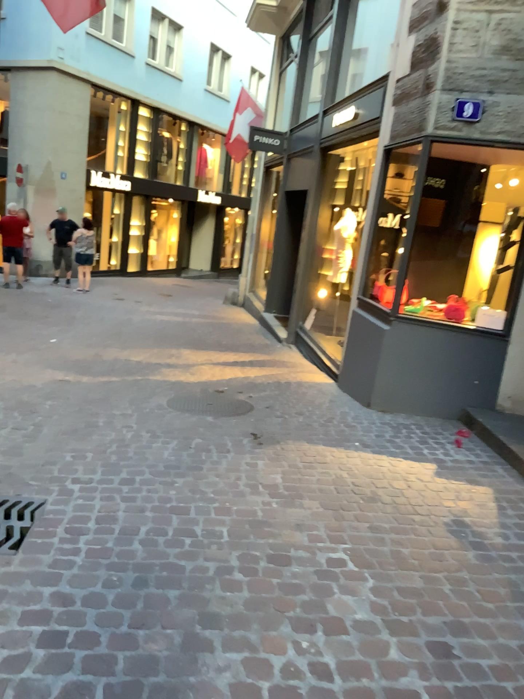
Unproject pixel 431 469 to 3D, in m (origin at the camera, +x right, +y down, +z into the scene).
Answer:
(1.04, 0.78, 3.57)

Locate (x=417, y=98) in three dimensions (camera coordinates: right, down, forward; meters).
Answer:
(1.28, -1.99, 4.76)

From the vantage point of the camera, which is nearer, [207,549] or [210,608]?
[210,608]

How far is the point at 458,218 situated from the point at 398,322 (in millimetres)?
949

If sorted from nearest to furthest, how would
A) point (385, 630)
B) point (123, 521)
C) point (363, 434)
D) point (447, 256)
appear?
point (385, 630)
point (123, 521)
point (363, 434)
point (447, 256)

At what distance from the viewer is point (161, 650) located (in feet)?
5.73

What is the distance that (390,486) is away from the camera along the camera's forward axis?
10.7 feet

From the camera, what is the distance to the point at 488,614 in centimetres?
211

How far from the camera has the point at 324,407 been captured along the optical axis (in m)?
4.88

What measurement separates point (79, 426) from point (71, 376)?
4.20 ft

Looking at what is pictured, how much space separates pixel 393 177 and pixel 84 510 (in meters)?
3.73

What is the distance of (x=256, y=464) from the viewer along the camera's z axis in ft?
11.2

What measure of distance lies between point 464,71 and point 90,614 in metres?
4.43

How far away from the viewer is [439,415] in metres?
4.80

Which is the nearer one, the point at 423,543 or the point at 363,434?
the point at 423,543

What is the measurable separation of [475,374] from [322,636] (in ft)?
10.7

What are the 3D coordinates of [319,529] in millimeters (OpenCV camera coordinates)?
(264, 849, 2633)

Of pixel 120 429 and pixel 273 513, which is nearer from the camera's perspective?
pixel 273 513

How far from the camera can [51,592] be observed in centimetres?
198

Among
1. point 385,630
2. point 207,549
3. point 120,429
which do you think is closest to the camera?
point 385,630

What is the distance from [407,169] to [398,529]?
309 cm

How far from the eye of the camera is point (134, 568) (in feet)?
7.14

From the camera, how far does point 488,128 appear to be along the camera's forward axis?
171 inches
